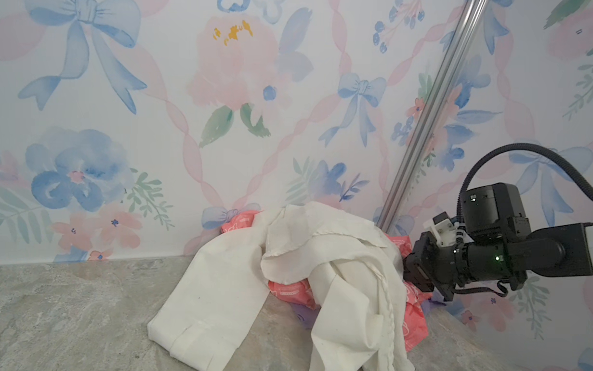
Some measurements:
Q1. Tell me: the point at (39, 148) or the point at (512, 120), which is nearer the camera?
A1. the point at (39, 148)

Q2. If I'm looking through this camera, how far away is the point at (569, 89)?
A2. 71.7cm

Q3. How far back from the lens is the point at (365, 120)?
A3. 84.3cm

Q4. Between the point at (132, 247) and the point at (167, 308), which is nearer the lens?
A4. the point at (167, 308)

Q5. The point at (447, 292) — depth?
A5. 53.5cm

